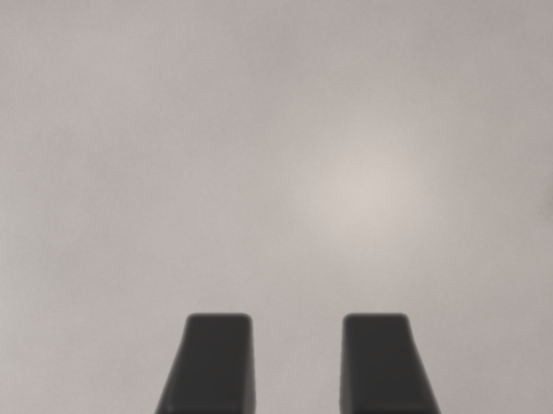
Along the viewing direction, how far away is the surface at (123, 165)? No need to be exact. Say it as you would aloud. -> Eighteen centimetres.
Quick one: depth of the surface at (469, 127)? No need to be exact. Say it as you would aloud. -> Eighteen centimetres.
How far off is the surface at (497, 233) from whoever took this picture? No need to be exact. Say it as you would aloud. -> Nineteen centimetres.
